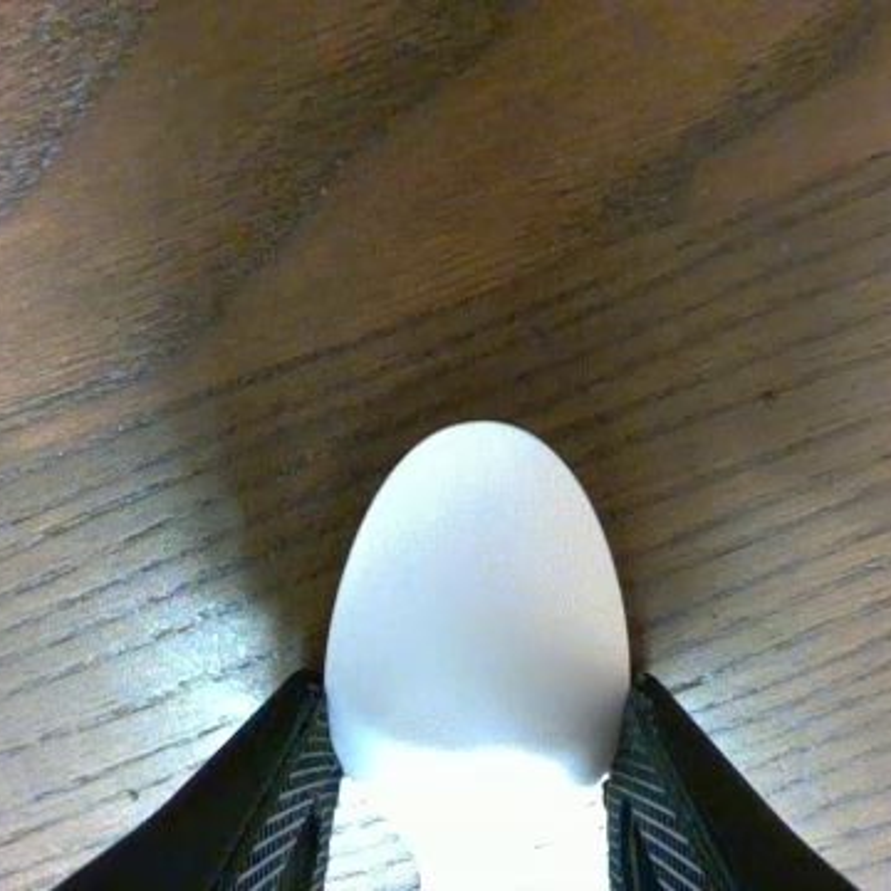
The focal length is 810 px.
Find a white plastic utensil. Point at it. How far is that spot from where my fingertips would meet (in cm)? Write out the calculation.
Where the fingertips would meet: at (466, 737), depth ≈ 9.5 cm
White plastic utensil: at (478, 647), depth ≈ 8.6 cm
Forward = object depth − fingertip depth = 8.6 − 9.5 = -0.9 cm
Right of the fingertips ≈ 0.1 cm
Down from the fingertips ≈ -1.3 cm
Straight-line distance = √(forward² + right² + down²) = √((-0.9)² + 0.1² + (-1.3)²) = 1.6 cm
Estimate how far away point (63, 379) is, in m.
0.085
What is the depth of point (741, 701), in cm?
9.5
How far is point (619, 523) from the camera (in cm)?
8.8
